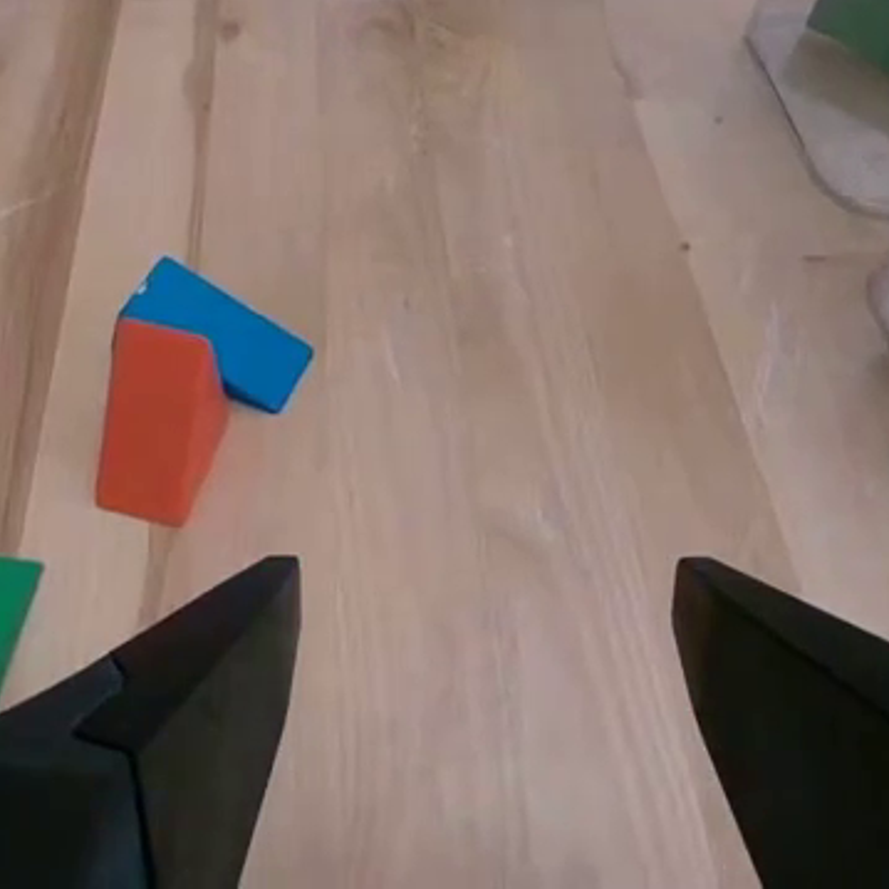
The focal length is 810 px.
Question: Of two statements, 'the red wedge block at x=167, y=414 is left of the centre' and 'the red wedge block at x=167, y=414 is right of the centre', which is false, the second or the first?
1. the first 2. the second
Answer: 2

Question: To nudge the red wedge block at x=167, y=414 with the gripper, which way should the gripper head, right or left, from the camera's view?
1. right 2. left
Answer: 2

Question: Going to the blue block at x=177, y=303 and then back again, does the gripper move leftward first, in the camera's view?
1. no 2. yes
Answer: 2

